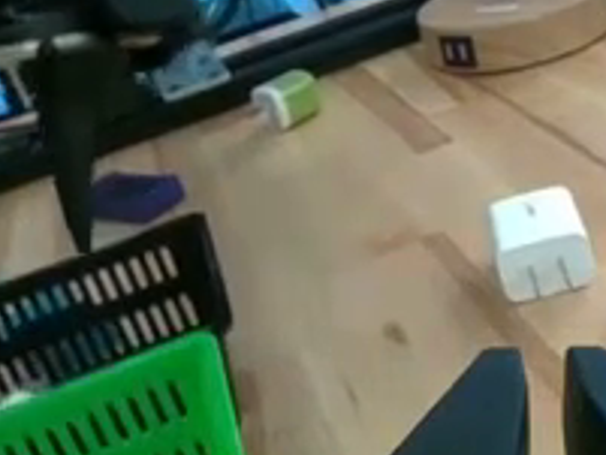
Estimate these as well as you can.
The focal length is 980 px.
Out of the spot at pixel (x=405, y=155) and the spot at pixel (x=363, y=338), the one further from the camera is the spot at pixel (x=405, y=155).
Out of the spot at pixel (x=405, y=19) and the spot at pixel (x=354, y=275), the one further from the camera is the spot at pixel (x=405, y=19).
Out of the spot at pixel (x=309, y=22) and the spot at pixel (x=218, y=224), the one further from the camera is the spot at pixel (x=309, y=22).
The distance between the camera and the spot at pixel (x=447, y=152) comes out to 558 millimeters.
